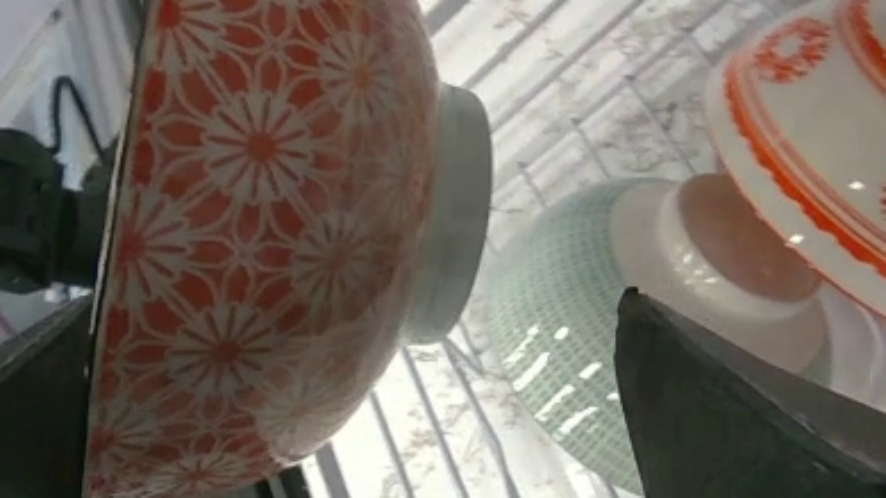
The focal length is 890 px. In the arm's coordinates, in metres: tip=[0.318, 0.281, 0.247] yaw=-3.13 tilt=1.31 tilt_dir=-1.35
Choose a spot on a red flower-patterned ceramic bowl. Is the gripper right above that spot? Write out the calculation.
Red flower-patterned ceramic bowl: at (301, 198)
Going straight down, the gripper lands at: (781, 435)
Gap right in the picture ≈ 0.021 m, after correcting for the viewing angle (in raw pixels, the point is left of the landing spot)
Gap up in the picture ≈ 0.005 m
Picture right, in the arm's axes = (cos(yaw), sin(yaw)) = (cos(-3.13), sin(-3.13)) = (-1.000, -0.012)
Picture up, in the arm's axes = (-sin(yaw), cos(yaw)) = (0.012, -1.000)
Move = gap right × picture right + gap up × picture up = 0.021 × (-1.000, -0.012) + 0.005 × (0.012, -1.000) = (-0.021, -0.005) m
Goal = tip + move = (0.318, 0.281) + (-0.021, -0.005) = (0.297, 0.276) m
Length of the move = √((-0.021)² + (-0.005)²) = 0.022 m
Lined up (within 0.02 m)? 0.022 ≥ 0.02, so no
